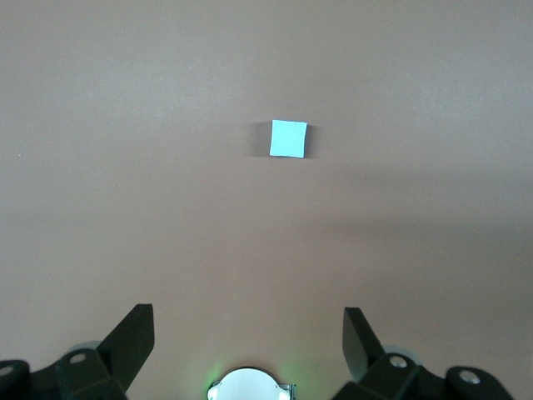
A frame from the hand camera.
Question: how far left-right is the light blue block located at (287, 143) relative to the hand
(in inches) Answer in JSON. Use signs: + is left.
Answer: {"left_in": -1.6}

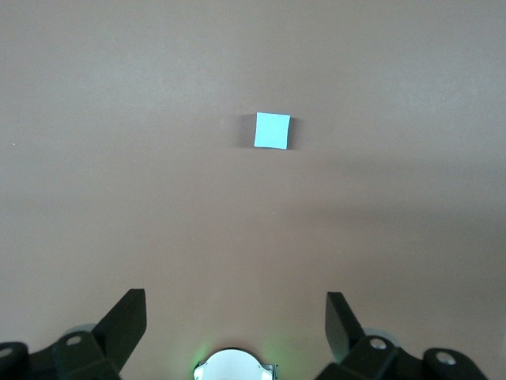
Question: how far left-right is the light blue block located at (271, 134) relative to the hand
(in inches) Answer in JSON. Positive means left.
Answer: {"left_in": -1.5}

